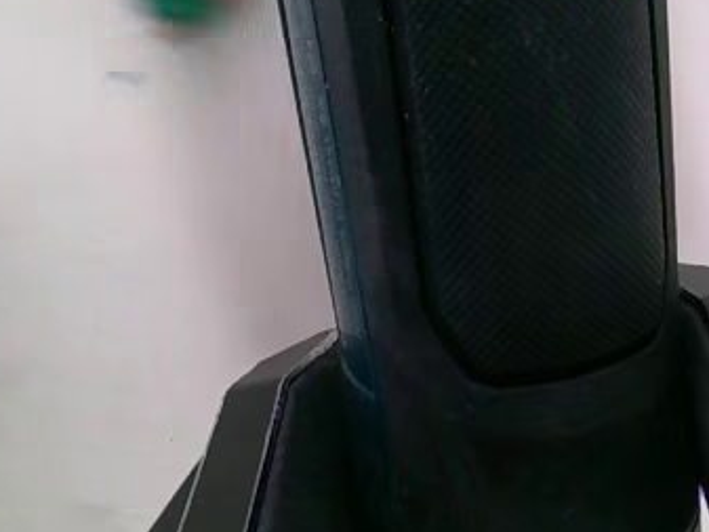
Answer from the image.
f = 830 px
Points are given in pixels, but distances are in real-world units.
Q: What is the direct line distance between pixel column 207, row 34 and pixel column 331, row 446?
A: Roughly 13.7 centimeters.
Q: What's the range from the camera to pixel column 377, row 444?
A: Roughly 8.0 centimeters.
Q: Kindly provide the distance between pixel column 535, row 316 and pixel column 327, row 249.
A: Roughly 2.1 centimeters.
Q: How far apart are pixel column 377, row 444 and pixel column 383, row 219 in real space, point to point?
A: Roughly 2.3 centimeters.
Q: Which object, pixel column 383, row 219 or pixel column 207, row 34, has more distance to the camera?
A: Pixel column 207, row 34.
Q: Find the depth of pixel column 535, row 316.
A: Roughly 7.1 centimeters.
